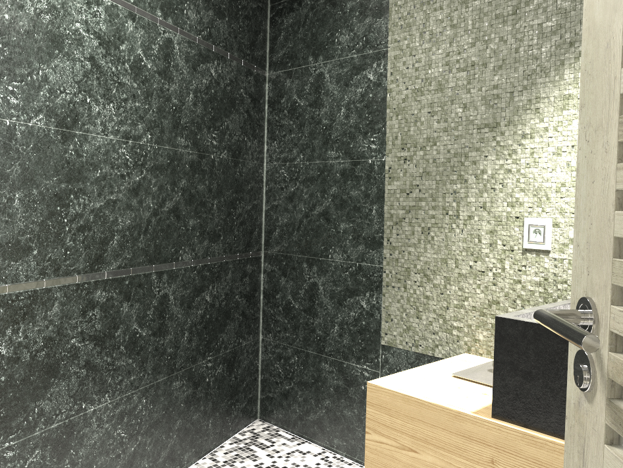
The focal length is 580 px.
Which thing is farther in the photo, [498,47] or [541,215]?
[498,47]

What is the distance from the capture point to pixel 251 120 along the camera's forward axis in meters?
3.54

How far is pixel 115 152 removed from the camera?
2527 millimetres

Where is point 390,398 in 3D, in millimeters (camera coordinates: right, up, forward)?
(282, -590, 2054)

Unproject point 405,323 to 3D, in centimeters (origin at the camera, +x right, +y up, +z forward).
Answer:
(46, -45, 283)

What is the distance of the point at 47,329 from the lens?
226 cm

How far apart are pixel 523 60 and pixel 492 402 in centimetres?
141

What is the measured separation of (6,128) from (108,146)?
46 centimetres

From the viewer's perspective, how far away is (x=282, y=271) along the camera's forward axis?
359 cm

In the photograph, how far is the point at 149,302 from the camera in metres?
2.77

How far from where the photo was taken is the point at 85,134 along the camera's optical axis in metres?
2.38

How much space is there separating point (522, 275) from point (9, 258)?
1899 mm

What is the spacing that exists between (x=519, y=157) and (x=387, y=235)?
829 millimetres

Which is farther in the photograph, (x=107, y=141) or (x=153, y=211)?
(x=153, y=211)

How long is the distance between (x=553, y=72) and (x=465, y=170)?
569mm

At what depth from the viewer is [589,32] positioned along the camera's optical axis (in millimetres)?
846

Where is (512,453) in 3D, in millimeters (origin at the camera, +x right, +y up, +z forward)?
(602, -663, 1673)

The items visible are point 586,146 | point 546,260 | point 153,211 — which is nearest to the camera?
point 586,146

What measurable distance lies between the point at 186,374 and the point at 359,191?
1290 millimetres

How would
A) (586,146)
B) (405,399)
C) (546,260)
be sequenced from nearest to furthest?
1. (586,146)
2. (405,399)
3. (546,260)

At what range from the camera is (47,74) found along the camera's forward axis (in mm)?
2205

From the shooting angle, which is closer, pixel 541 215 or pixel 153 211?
pixel 541 215

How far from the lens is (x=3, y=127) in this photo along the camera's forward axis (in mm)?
2059
